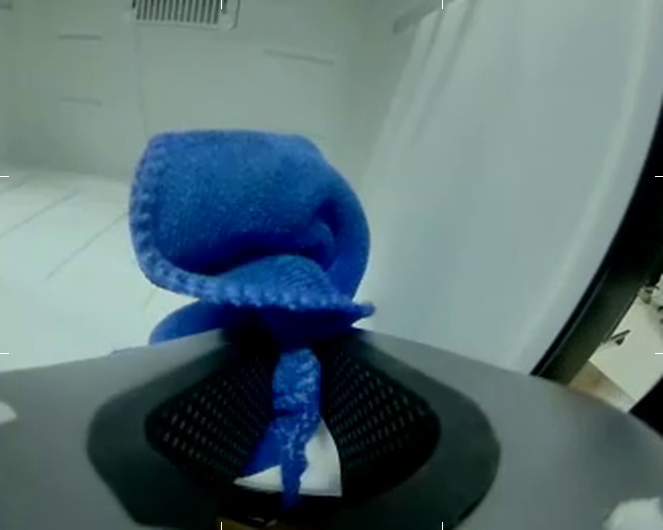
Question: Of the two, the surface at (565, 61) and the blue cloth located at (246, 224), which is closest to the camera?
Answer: Should be the surface at (565, 61).

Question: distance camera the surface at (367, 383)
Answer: 92 mm from the camera.

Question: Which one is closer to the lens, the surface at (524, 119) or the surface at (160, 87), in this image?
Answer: It looks like the surface at (524, 119) is nearer.

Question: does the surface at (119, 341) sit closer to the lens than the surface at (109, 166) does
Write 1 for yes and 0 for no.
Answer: 1

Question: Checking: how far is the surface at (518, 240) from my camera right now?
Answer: 68 mm.

